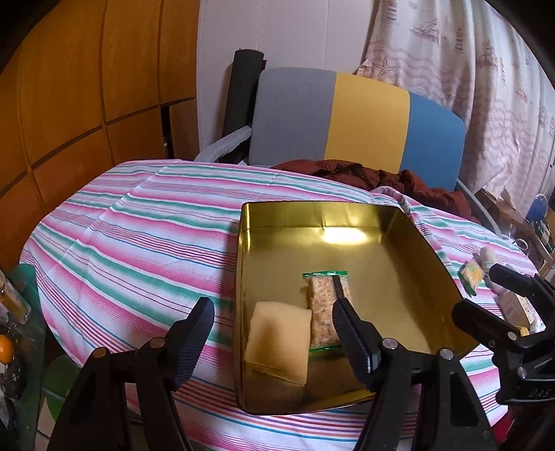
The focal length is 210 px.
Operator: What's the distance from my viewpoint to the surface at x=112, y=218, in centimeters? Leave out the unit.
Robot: 35.5
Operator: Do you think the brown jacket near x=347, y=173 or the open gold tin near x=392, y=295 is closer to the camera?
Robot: open gold tin
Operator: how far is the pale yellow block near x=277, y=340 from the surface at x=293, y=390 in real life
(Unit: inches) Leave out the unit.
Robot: 2.3
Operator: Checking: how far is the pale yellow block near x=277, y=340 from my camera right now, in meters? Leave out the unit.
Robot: 0.171
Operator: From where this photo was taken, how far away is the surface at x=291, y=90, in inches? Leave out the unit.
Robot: 32.3
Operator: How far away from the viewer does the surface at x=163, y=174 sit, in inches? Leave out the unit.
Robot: 19.8
